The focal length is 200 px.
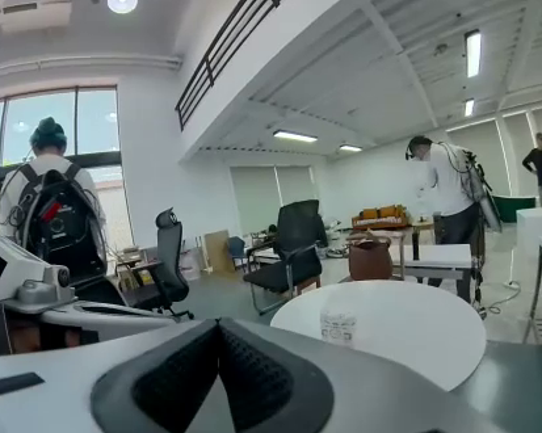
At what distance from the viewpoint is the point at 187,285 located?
154.9cm

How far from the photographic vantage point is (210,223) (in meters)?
4.13

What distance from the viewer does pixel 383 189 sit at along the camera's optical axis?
5.72 metres

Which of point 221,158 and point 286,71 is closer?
point 286,71

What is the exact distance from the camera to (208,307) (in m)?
2.06

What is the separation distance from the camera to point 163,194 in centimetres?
352.6

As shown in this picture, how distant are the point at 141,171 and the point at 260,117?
2507 millimetres

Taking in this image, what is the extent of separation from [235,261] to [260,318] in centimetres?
260.2

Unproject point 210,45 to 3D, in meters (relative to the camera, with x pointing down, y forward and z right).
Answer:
(-2.697, 2.441, -0.778)

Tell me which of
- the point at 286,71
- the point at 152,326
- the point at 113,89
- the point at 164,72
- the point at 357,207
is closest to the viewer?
the point at 152,326

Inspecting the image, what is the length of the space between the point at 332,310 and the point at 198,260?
352.9cm

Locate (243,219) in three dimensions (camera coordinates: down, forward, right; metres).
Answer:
(0.078, 4.770, -0.657)

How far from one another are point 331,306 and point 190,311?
204.3 cm

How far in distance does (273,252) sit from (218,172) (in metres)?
2.93

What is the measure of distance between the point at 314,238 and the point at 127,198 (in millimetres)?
3400

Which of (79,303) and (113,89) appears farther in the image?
(113,89)

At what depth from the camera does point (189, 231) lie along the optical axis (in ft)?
12.44

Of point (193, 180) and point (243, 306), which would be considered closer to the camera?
point (243, 306)

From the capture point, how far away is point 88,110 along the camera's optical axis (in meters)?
2.73

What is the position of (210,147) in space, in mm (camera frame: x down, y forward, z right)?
(-1573, 4178, -1305)

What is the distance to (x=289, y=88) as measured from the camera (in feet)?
8.67

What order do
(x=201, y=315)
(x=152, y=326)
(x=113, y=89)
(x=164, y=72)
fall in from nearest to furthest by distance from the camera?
(x=152, y=326), (x=201, y=315), (x=113, y=89), (x=164, y=72)

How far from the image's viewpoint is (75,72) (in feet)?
7.46
